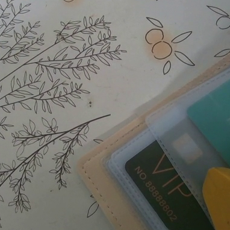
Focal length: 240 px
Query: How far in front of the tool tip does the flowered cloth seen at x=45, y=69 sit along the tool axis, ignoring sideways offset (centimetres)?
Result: 5.1 centimetres.
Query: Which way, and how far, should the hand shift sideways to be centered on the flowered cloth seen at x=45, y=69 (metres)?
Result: Left: 0.024 metres.
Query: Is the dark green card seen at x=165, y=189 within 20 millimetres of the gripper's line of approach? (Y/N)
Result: N.
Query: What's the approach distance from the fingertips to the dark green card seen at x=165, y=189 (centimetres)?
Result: 0.5 centimetres.
